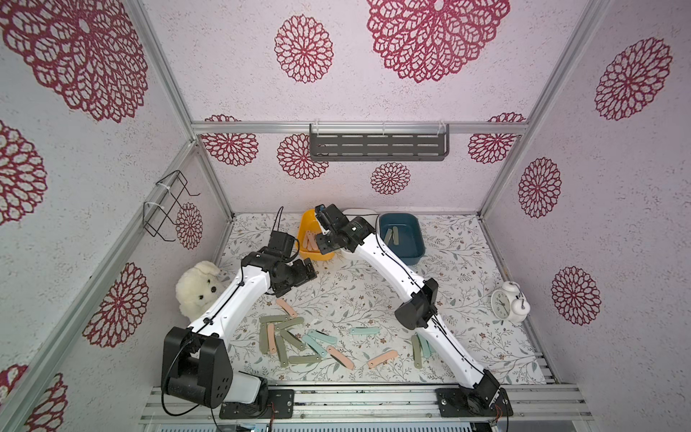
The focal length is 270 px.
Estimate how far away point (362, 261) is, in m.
1.075
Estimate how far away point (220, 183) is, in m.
1.144
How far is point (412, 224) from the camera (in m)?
1.151
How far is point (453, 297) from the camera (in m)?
0.972
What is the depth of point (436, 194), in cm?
121.4
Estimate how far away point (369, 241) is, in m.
0.658
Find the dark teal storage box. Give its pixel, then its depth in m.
(407, 225), 1.172 m
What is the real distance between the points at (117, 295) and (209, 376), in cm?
44.0
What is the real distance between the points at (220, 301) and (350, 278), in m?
0.589
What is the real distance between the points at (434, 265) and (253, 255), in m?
0.726
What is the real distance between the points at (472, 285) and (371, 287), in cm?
37.8
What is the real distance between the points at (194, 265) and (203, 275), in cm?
4.7
